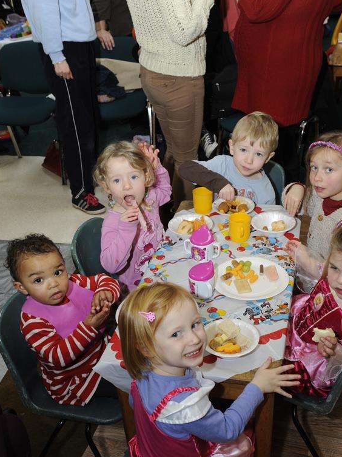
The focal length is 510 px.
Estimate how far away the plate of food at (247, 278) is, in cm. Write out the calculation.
Endpoints: (216, 278), (289, 278)
Real size: about 24.7 cm
Apparent size = 289 - 216 = 73 px
Depth = focal length * real size / apparent size = 510 * 24.7 / 73 = 172.6 cm
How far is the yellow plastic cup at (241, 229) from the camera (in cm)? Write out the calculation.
Endpoints: (239, 212), (239, 243)
Real size: about 12.0 cm
Apparent size = 243 - 212 = 31 px
Depth = focal length * real size / apparent size = 510 * 12.0 / 31 = 197.4 cm
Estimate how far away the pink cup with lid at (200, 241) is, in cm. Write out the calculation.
Endpoints: (194, 230), (212, 259)
Real size: about 11.9 cm
Apparent size = sqrt((212 - 194)^2 + (259 - 230)^2) = 34 px
Depth = focal length * real size / apparent size = 510 * 11.9 / 34 = 178.5 cm
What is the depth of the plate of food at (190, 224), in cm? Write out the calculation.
Endpoints: (167, 230), (211, 219)
Real size: about 17.8 cm
Apparent size = sqrt((211 - 167)^2 + (230 - 219)^2) = 45 px
Depth = focal length * real size / apparent size = 510 * 17.8 / 45 = 201.7 cm
